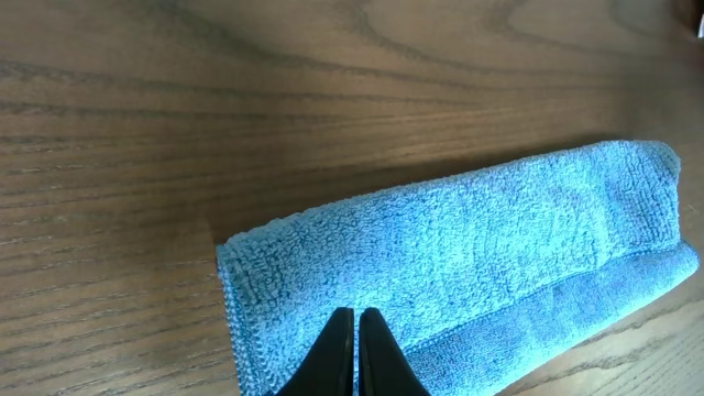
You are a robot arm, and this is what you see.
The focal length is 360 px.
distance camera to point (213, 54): 15.9 cm
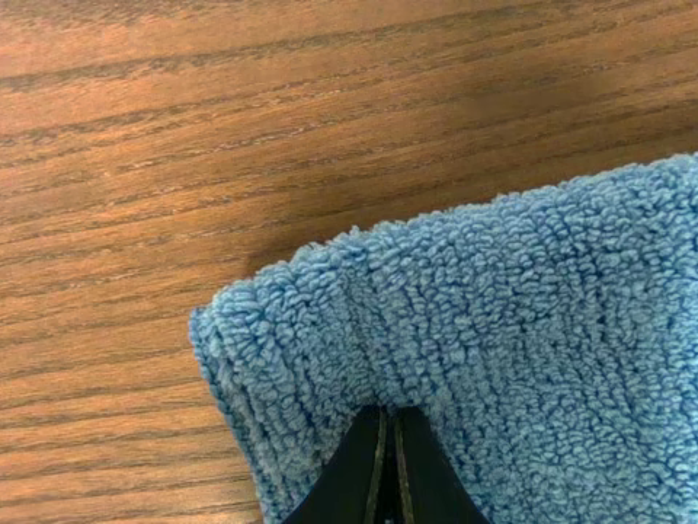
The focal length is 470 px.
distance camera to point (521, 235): 8.6 cm
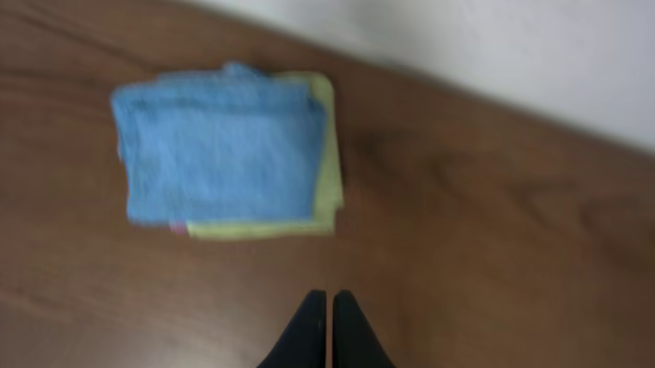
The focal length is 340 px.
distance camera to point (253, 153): 28.3 cm
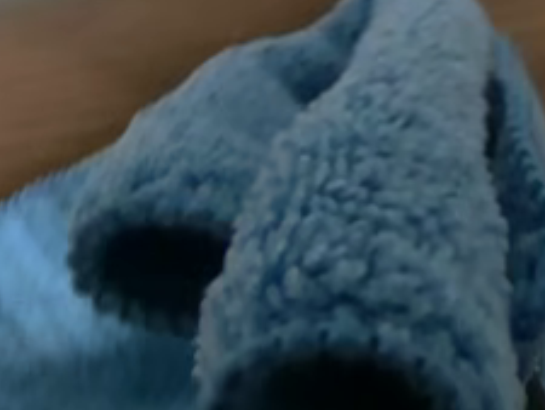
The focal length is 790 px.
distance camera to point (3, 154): 32.7 cm
